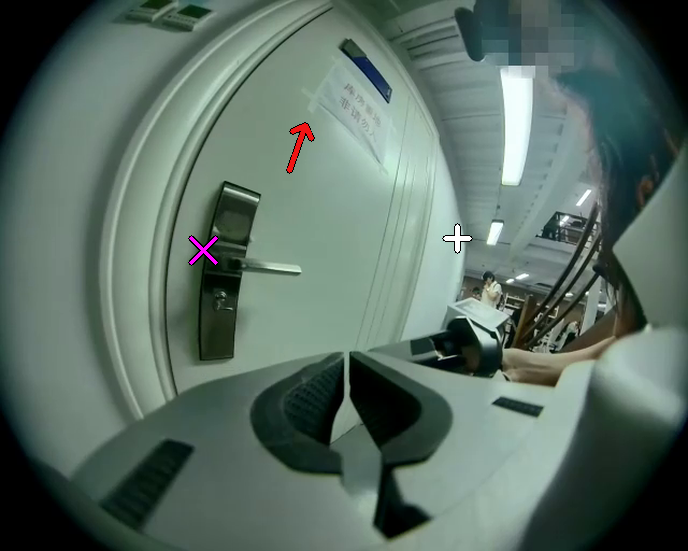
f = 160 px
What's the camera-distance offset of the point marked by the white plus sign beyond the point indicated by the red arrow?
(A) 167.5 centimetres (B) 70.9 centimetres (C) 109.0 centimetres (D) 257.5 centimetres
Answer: A
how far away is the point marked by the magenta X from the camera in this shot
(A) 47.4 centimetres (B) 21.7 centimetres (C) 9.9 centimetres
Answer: B
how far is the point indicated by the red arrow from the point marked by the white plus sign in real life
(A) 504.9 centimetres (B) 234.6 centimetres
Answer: B
